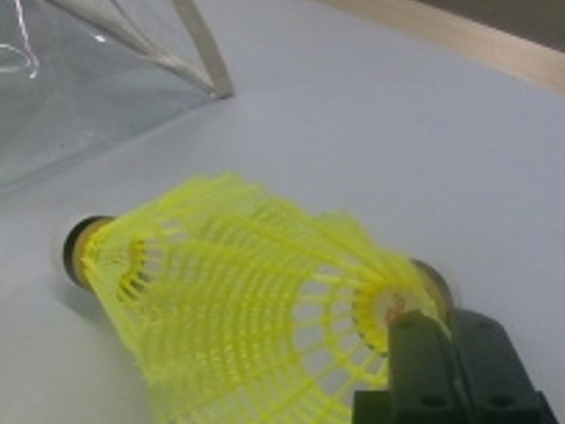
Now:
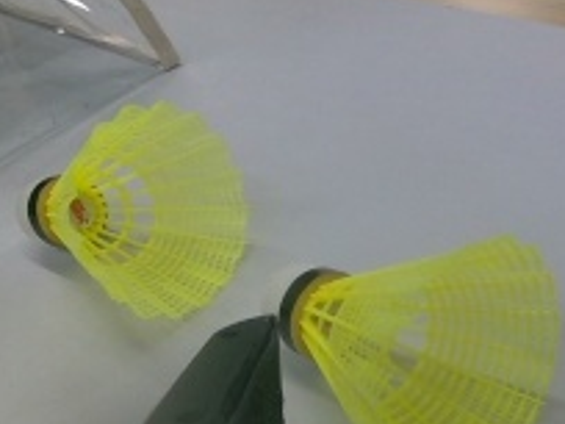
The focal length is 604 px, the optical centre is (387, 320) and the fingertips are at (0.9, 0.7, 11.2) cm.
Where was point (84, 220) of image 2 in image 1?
[120, 268]
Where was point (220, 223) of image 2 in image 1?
[262, 293]
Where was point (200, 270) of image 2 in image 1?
[234, 341]
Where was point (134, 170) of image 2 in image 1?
[181, 224]
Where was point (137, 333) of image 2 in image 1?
[158, 399]
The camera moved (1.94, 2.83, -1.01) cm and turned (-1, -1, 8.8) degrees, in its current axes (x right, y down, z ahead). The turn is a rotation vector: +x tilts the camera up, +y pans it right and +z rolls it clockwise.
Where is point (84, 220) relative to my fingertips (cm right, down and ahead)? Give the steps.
Same point in image 1: (120, 268)
Lens distortion: small
With the camera's turn undone = (120, 268) rotated by (1, 1, -8.8) degrees = (127, 298)
Shift in y = 298 − 220 = 78 px
Pixels from centre = 298 − 320 = -22 px
Depth = (focal length × move down − pixels from centre × move ahead) / shift = (604 × 2.83 − (-22) × (-1.01)) / 78 = (1709.32 − 22.22) / 78 = 1687.1 / 78 = 21.6 cm
Right of the camera = (x − centre x) × depth / focal length = (84 − 387) × 21.6 / 604 = -10.8 cm
Down from the camera = (y − centre y) × depth / focal length = (220 − 320) × 21.6 / 604 = -3.6 cm
Offset = (right, down, depth) − fingertips = (-10.8, -3.6, 21.6) − (0.9, 0.7, 11.2) = (-11.7, -4.3, 10.4) cm
Would the fingertips close on that exact spot? no
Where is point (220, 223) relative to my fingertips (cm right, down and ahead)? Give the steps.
Same point in image 1: (262, 293)
Lens distortion: small
With the camera's turn undone = (262, 293) rotated by (1, 1, -8.8) degrees = (269, 301)
Shift in y = 301 − 223 = 78 px
Pixels from centre = 301 − 320 = -19 px
Depth = (focal length × move down − pixels from centre × move ahead) / shift = (604 × 2.83 − (-19) × (-1.01)) / 78 = (1709.32 − 19.19) / 78 = 1690.13 / 78 = 21.7 cm
Right of the camera = (x − centre x) × depth / focal length = (220 − 387) × 21.7 / 604 = -6.0 cm
Down from the camera = (y − centre y) × depth / focal length = (223 − 320) × 21.7 / 604 = -3.5 cm
Offset = (right, down, depth) − fingertips = (-6.0, -3.5, 21.7) − (0.9, 0.7, 11.2) = (-6.9, -4.2, 10.5) cm
Would the fingertips close on that exact spot? no
